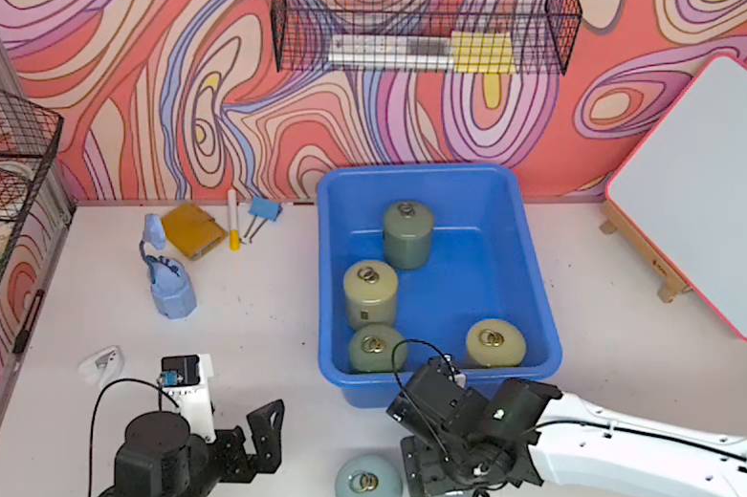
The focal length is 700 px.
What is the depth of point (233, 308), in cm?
108.8
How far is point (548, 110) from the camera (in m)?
1.136
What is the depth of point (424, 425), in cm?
66.5
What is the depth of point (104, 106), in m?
1.113
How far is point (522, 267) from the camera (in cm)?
98.5
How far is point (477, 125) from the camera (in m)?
1.158
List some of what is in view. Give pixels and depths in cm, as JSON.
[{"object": "blue plastic basket", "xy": [482, 307], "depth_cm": 106.9}, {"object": "yellow-green tea canister", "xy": [489, 343], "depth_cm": 93.0}, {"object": "blue spray bottle", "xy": [170, 290], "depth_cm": 102.3}, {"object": "wooden board easel", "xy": [671, 285], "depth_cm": 105.9}, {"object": "dark green tea canister", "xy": [409, 225], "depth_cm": 108.6}, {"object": "olive green tea canister", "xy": [370, 288], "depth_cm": 99.9}]
